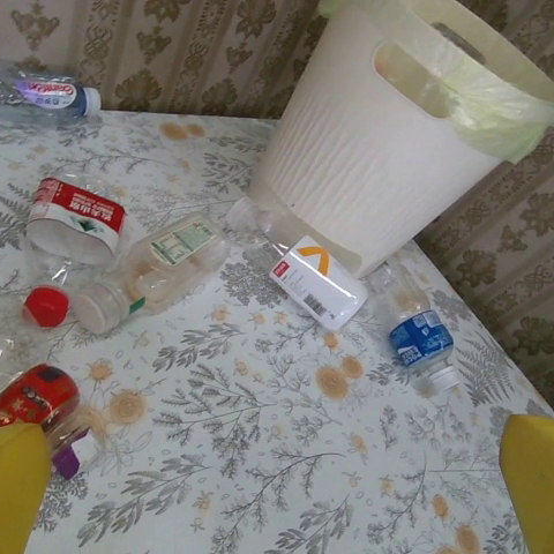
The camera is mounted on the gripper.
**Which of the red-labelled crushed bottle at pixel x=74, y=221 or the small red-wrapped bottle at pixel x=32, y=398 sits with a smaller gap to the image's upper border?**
the red-labelled crushed bottle

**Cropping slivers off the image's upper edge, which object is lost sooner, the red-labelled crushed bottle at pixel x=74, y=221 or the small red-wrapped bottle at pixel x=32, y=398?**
the red-labelled crushed bottle

